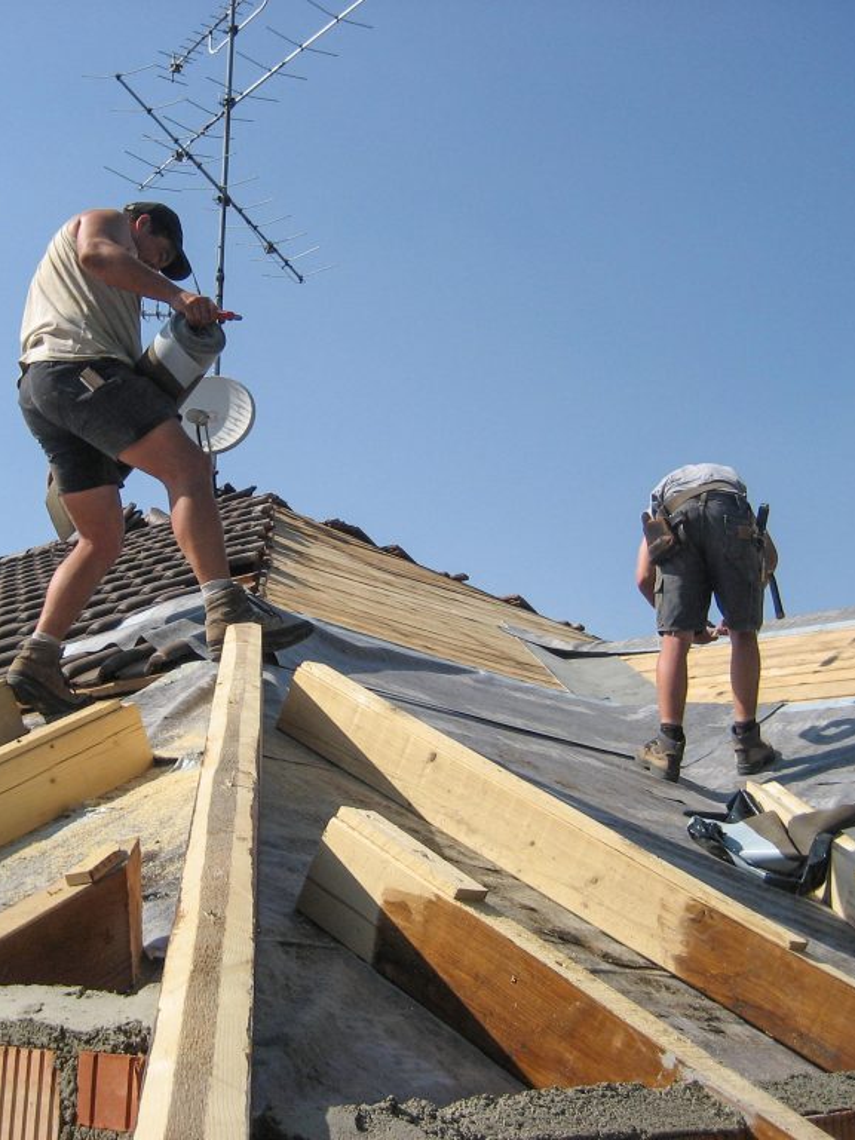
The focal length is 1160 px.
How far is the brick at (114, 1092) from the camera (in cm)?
115.4
